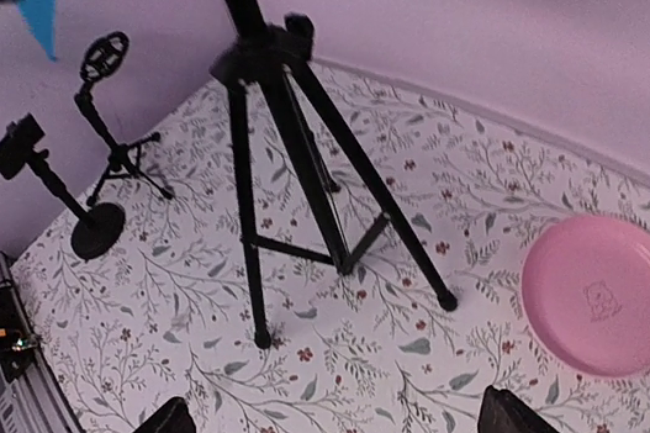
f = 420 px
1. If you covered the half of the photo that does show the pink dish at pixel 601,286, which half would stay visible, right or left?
left
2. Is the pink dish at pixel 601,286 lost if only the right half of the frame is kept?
no
